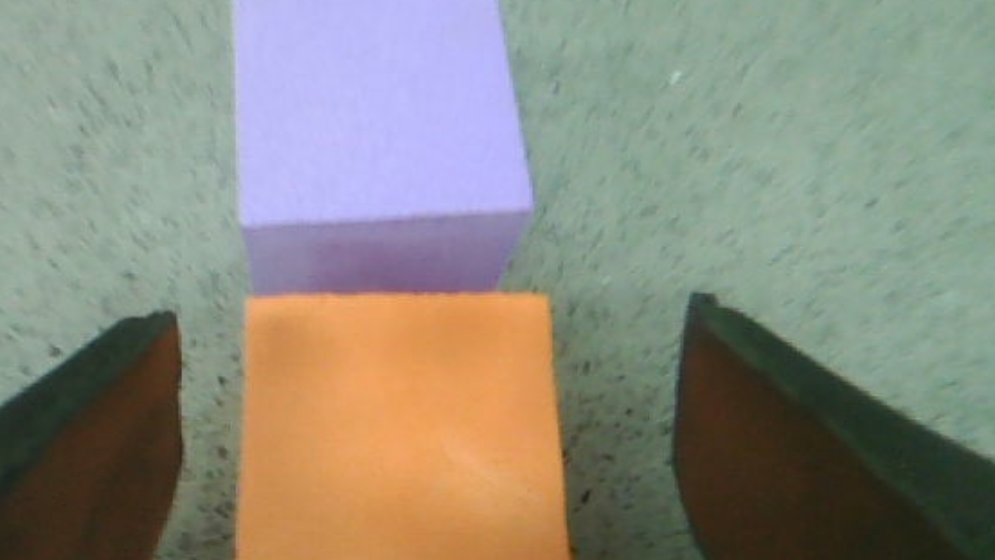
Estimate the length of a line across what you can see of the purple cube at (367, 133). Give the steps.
Actual size ≈ 6.0 cm
Edge pixels: (238, 136), (520, 131)
Apparent size = √((520 - 238)² + (136 - 131)²) = 282 px
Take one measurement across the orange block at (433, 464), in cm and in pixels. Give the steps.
Actual size ≈ 5.7 cm
Edge pixels: (242, 464), (560, 464)
Apparent size = 560 - 242 = 318 px
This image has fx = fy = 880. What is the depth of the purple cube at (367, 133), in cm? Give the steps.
Distance from the camera = focal length × actual size / apparent size = 880 × 6.0 / 282 = 18.7 cm
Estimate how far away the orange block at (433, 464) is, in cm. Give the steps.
Distance from the camera = focal length × actual size / apparent size = 880 × 5.7 / 318 = 15.8 cm
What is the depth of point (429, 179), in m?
0.183
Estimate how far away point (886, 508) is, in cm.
7.4
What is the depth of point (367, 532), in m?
0.151
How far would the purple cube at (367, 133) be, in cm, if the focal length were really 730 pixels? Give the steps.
Distance from the camera = focal length × actual size / apparent size = 730 × 6.0 / 282 = 15.5 cm
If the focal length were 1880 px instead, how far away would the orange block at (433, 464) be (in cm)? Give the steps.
Distance from the camera = focal length × actual size / apparent size = 1880 × 5.7 / 318 = 33.7 cm
